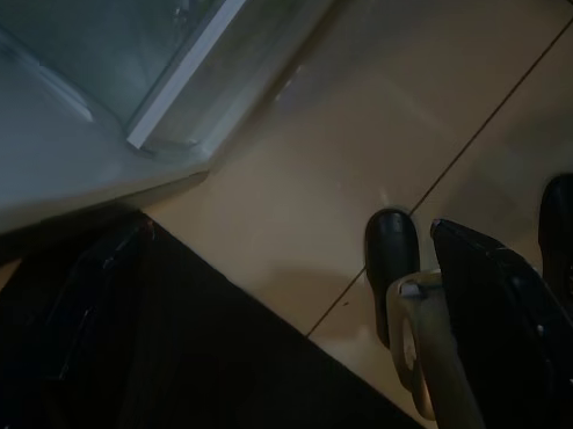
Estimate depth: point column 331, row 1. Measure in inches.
22.6 inches

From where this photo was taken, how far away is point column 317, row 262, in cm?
64.9 centimeters

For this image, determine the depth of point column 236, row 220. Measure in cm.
63.6 centimeters

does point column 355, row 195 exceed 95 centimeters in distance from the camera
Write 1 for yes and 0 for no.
0

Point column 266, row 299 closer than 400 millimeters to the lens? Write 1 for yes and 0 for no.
0

